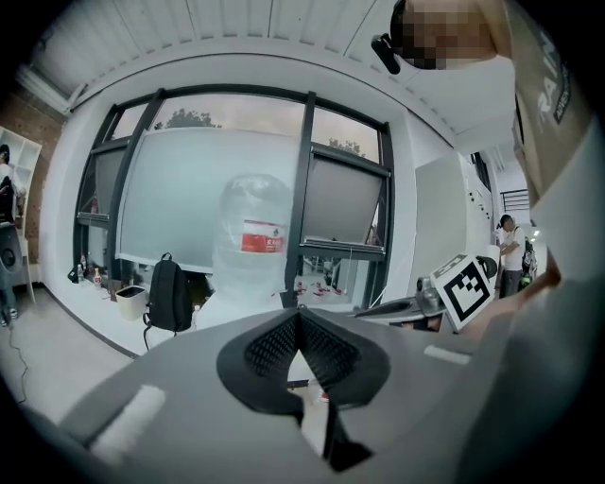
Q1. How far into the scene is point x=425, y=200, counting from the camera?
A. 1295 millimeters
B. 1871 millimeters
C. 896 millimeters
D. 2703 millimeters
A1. C.

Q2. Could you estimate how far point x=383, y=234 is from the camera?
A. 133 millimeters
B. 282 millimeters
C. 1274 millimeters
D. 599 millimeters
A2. C.

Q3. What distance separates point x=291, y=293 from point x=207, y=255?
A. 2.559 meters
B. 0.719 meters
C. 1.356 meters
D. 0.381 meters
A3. B.

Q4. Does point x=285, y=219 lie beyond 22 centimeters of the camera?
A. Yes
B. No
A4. A.

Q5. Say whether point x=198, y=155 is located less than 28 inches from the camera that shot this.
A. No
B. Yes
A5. A.

